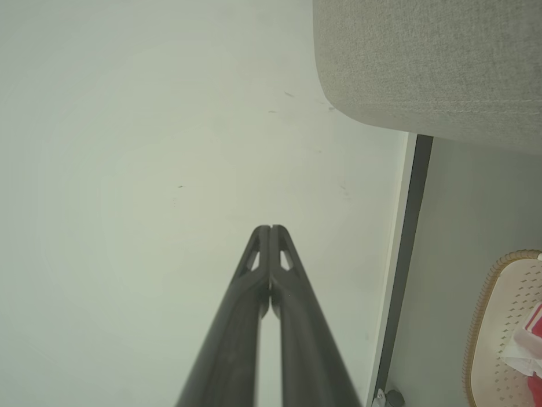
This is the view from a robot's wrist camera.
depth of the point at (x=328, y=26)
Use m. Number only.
0.356
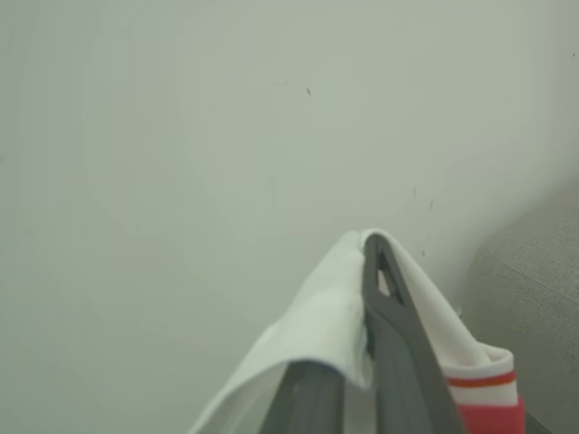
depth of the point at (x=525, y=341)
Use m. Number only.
0.465
